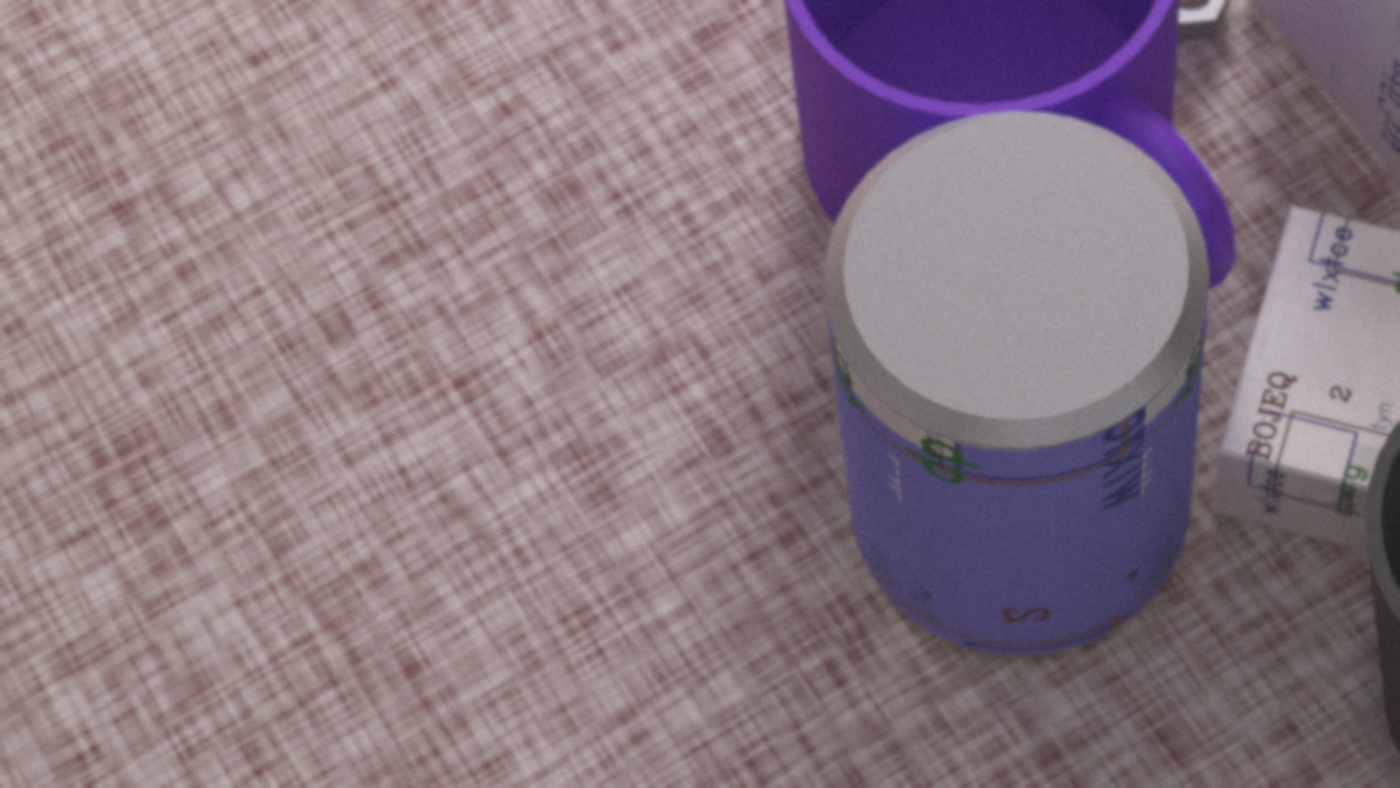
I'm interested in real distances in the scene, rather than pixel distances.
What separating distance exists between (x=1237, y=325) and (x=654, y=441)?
0.133 metres

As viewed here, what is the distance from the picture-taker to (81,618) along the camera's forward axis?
2.543ft

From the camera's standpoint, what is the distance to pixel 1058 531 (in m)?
0.691

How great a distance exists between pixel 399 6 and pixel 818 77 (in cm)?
13.9

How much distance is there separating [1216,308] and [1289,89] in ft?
0.198

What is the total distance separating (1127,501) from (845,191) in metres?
0.122

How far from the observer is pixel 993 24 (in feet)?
2.688

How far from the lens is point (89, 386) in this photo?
802 millimetres

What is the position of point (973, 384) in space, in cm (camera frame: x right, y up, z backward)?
(5.2, 0.2, -65.9)

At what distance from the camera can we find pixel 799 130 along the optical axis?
79.9cm

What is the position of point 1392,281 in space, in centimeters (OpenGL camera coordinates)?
(14.9, 2.4, -74.9)

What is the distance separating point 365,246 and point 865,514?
15.2cm

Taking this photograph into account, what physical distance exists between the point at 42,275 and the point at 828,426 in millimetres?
189

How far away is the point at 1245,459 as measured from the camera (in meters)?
0.734

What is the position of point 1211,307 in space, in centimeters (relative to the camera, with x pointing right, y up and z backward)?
(11.5, 1.9, -78.5)

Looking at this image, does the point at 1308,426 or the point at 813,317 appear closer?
the point at 1308,426

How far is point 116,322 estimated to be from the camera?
0.809 m

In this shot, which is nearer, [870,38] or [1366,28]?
[1366,28]

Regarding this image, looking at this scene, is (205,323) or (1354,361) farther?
(205,323)

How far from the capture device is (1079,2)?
0.820 metres

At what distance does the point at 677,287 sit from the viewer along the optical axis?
0.800 m
